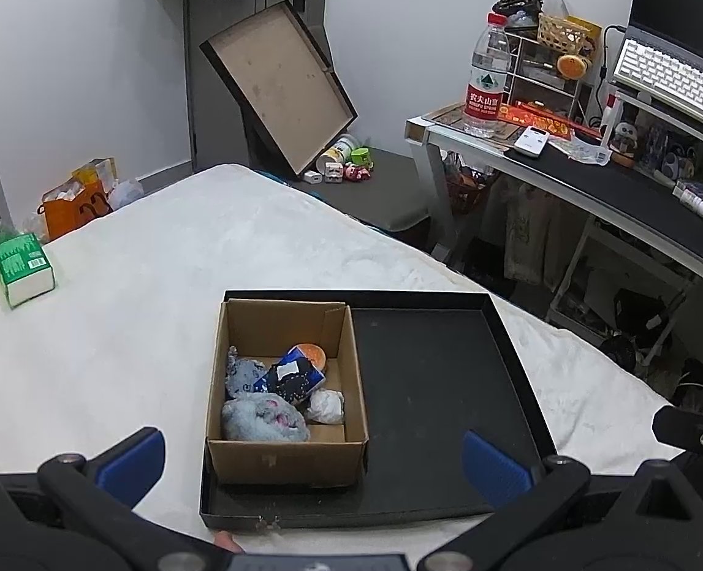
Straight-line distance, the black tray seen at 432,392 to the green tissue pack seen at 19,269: 70 cm.
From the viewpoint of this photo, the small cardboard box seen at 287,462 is 41 cm away.
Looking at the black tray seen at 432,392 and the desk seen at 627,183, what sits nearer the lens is the black tray.
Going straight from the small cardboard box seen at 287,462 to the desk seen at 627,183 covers 72 cm.
